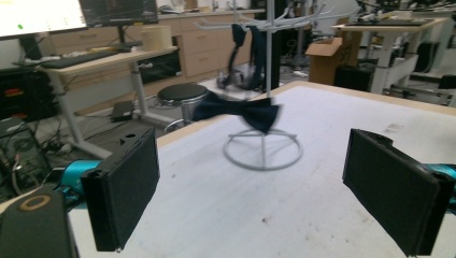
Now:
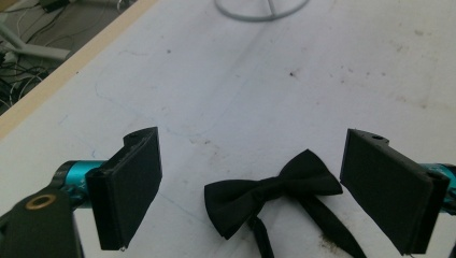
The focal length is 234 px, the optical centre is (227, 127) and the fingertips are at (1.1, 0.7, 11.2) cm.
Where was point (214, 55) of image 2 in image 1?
[207, 188]
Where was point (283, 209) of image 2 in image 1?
out of view
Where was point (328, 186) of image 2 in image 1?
out of view
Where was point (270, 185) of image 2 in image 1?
out of view
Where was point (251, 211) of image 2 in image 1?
out of view
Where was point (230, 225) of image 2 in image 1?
out of view
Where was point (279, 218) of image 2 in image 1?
out of view
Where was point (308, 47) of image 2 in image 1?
[285, 200]
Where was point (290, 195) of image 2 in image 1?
out of view
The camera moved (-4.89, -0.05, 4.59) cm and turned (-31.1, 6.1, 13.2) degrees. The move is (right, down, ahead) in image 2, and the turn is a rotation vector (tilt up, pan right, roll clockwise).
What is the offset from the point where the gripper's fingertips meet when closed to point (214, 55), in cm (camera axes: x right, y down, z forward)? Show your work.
Same point in image 1: (207, 188)
Lens distortion: small
With the camera's turn undone = (207, 188) rotated by (31.1, -6.1, -13.2) degrees = (181, 65)
Shift in x = 181 − 214 = -33 px
Pixels from centre = 181 − 227 = -46 px
Depth = (focal length × move right − pixels from centre × move ahead) ÷ shift = (234 × (-4.89) − (-46) × 4.59) ÷ (-33) = (-1144.26 − (-211.14)) ÷ (-33) = -933.12 ÷ (-33) = 28.3 cm
Right of the camera = (x − centre x) × depth ÷ focal length = (214 − 227) × 28.3 ÷ 234 = -1.6 cm
Down from the camera = (y − centre y) × depth ÷ focal length = (55 − 127) × 28.3 ÷ 234 = -8.7 cm
Offset = (right, down, depth) − fingertips = (-1.6, -8.7, 28.3) − (1.1, 0.7, 11.2) = (-2.7, -9.4, 17.1) cm
Is that point where the fingertips would close? no
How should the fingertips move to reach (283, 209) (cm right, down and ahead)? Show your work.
Same point in image 1: out of view, so can't triangulate
Estimated depth ≈ 17.7 cm
Right of the camera = (x − centre x) × depth ÷ focal length = (283 − 227) × 17.7 ÷ 234 = 4.2 cm
Down from the camera = (y − centre y) × depth ÷ focal length = (209 − 127) × 17.7 ÷ 234 = 6.2 cm
Offset = (right, down, depth) − fingertips = (4.2, 6.2, 17.7) − (1.1, 0.7, 11.2) = (3.1, 5.5, 6.5) cm
Is that point where the fingertips would close? no
